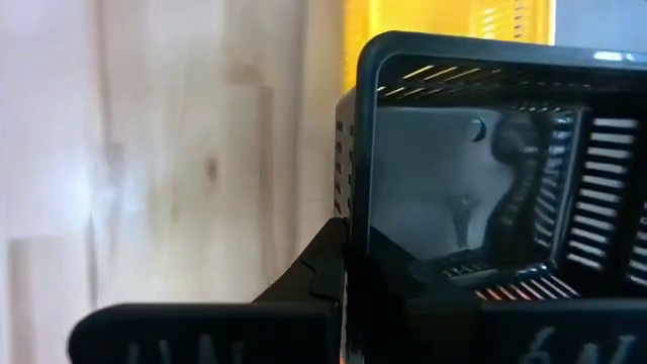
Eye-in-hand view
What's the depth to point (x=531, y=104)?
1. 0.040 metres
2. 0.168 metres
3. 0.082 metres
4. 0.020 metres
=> 2.
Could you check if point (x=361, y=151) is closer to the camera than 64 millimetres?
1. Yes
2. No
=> 2.
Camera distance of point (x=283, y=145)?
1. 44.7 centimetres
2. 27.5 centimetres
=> 2.
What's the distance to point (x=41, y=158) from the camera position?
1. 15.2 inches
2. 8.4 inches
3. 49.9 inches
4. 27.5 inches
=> 2.
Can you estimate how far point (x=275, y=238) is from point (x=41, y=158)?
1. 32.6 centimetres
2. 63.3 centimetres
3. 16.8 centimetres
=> 3.
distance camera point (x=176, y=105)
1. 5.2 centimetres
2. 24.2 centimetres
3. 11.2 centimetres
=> 2.
